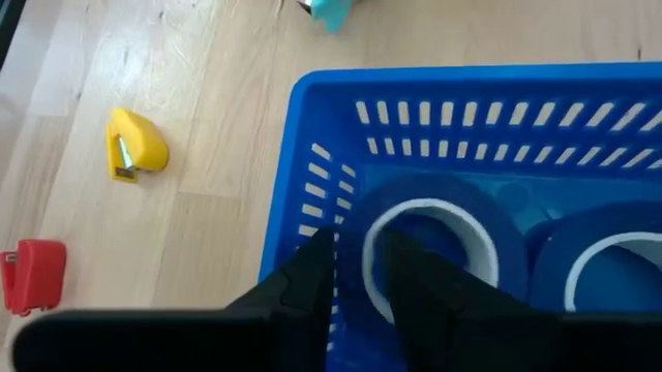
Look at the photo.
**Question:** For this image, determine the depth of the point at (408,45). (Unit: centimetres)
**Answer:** 16.2 centimetres

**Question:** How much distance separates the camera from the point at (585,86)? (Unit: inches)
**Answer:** 3.4 inches

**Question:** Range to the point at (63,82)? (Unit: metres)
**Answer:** 0.226 metres

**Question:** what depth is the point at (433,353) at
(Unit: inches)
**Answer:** 2.7 inches

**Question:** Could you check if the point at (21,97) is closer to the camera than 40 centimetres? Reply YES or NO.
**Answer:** YES

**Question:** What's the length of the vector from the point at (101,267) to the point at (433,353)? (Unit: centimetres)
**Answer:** 18.5 centimetres

